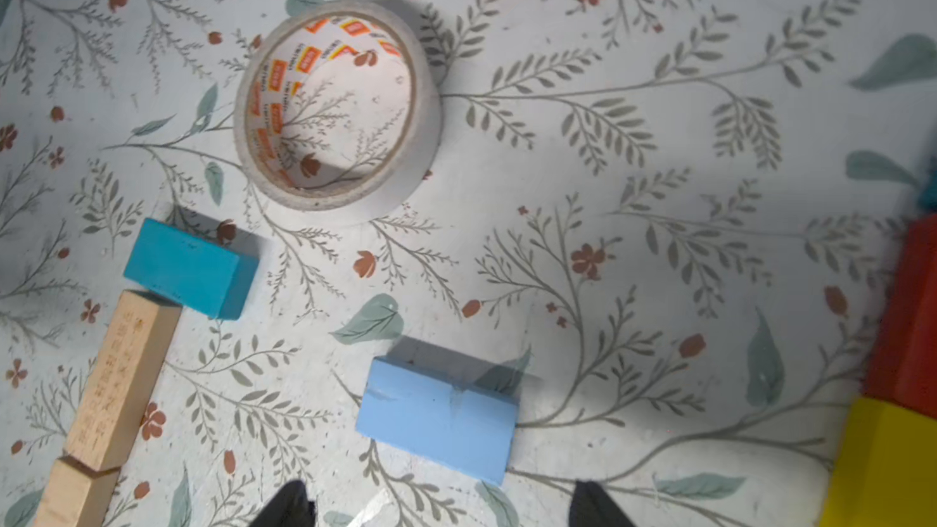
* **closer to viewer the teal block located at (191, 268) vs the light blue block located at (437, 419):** The light blue block.
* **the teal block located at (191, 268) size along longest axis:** 62mm.
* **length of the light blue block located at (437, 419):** 60mm.
